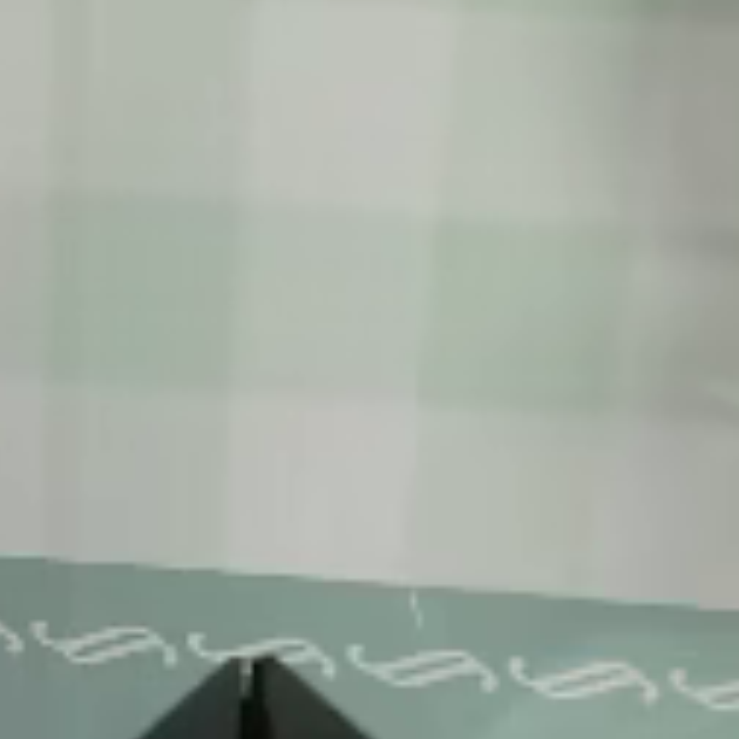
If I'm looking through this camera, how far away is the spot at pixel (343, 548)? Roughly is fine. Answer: 31 cm
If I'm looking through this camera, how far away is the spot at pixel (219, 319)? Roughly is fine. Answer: 30 cm
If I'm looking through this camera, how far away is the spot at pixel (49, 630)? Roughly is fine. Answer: 31 cm
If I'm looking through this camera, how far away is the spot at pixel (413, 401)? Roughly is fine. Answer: 30 cm
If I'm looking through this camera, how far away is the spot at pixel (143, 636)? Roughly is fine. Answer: 31 cm
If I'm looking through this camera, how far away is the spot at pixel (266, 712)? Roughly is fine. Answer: 17 cm
